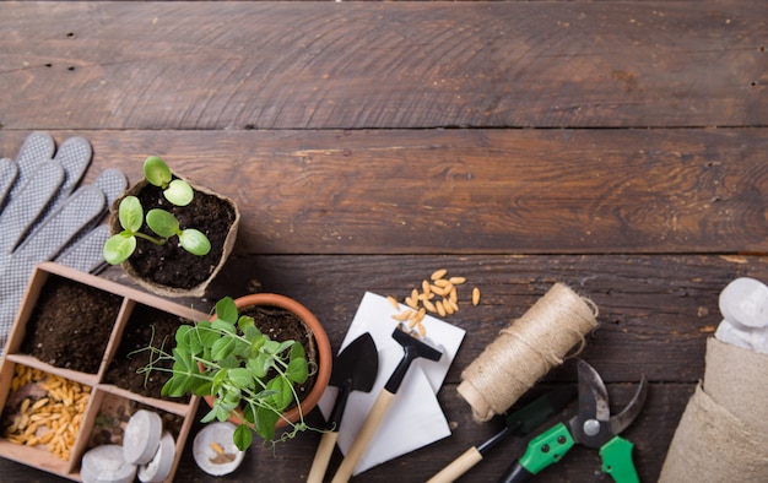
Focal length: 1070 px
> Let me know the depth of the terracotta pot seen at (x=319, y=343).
0.800 m.
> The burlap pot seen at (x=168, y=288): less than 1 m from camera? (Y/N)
Y.
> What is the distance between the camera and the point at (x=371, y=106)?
0.901 m.
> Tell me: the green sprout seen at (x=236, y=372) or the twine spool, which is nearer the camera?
The green sprout.
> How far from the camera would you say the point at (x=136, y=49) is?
0.909 m.
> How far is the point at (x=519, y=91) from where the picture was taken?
0.903 m.
